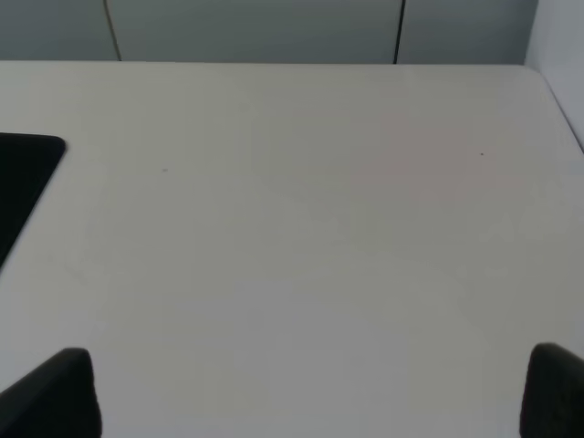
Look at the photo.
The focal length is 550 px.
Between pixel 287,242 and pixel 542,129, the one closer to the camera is pixel 287,242.
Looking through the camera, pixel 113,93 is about 24 inches away.
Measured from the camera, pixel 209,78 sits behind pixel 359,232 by 6 inches.
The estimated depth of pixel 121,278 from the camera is 17 inches.
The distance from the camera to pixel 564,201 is 19 inches.
